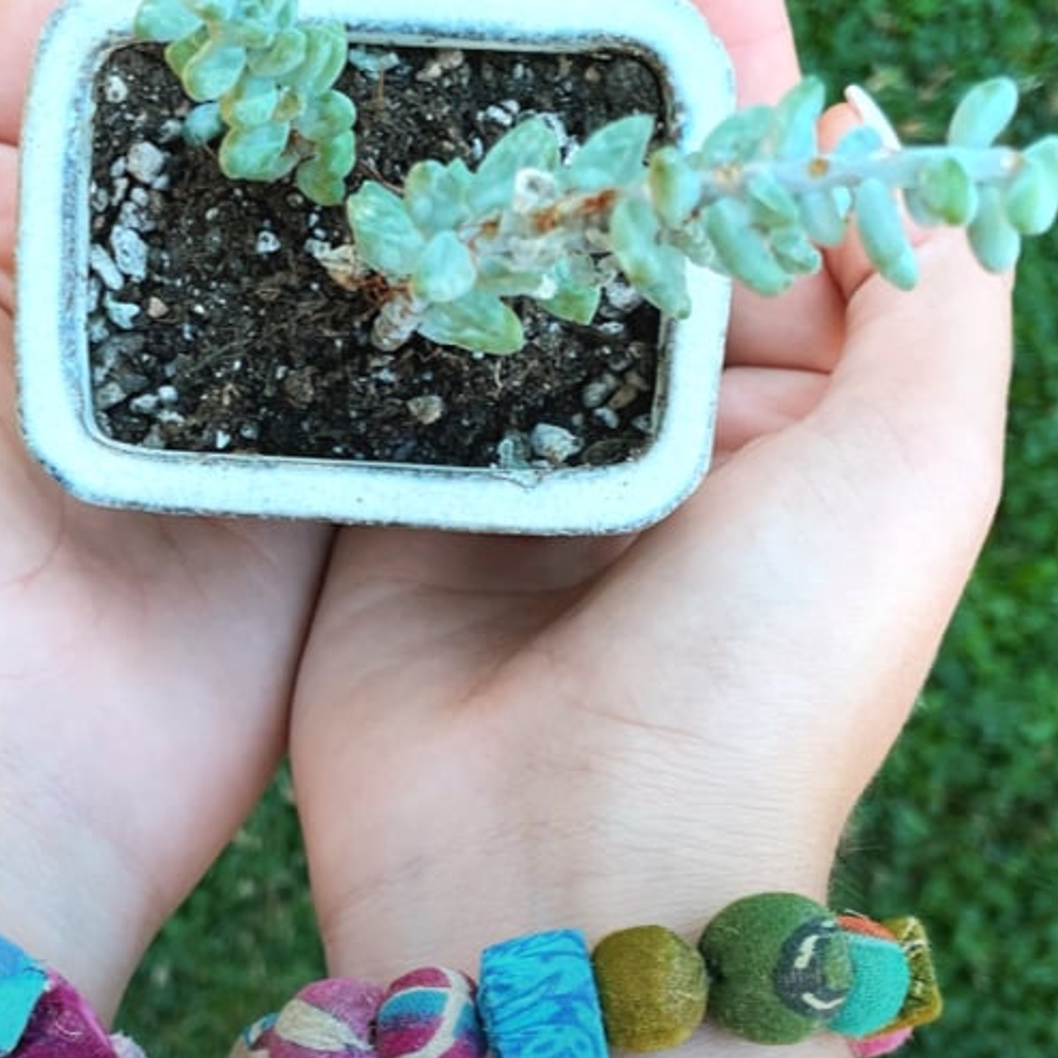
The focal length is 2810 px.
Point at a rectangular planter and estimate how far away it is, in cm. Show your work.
Pixel: (313, 476)
Opposite edges: (18, 296), (718, 277)
Size in pixels = sqrt((718 - 18)^2 + (296 - 277)^2) = 700 px
Actual size ≈ 9.7 cm
Distance = focal length * actual size / size in pixels = 2810 * 9.7 / 700 = 38.9 cm
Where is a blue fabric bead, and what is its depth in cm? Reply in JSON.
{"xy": [542, 1007], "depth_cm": 39.3}
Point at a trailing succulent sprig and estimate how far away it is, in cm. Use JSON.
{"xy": [600, 176], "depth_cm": 33.2}
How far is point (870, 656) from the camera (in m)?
0.414
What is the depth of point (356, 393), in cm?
40.0
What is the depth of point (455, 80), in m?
0.399
